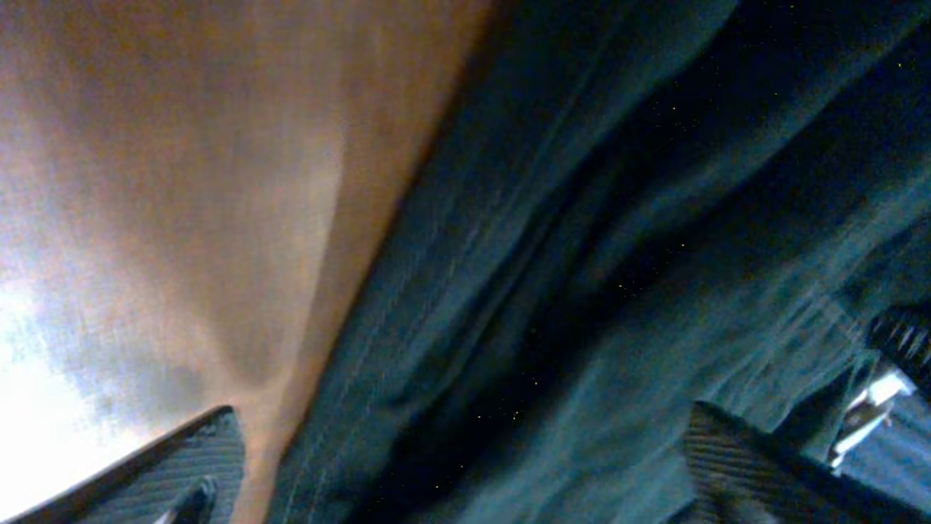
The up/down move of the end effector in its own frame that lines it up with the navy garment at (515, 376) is 0.9 in down.
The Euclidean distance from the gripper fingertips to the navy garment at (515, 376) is 2.0 in.
